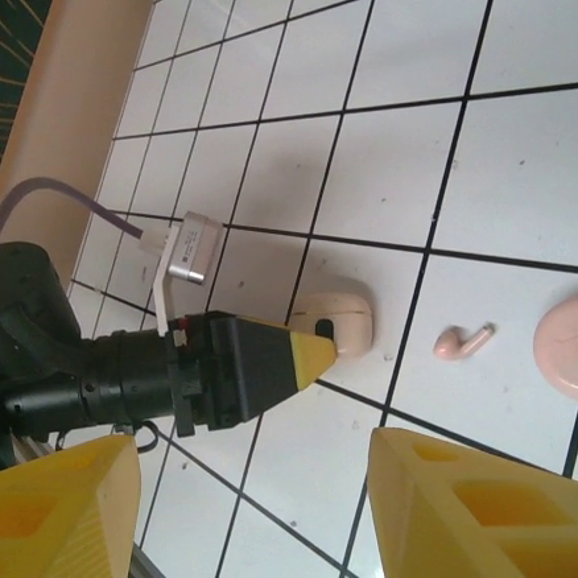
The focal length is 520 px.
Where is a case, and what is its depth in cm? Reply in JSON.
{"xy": [335, 320], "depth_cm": 33.3}
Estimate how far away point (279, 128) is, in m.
0.456
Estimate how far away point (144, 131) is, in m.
0.648
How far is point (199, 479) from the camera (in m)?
0.424
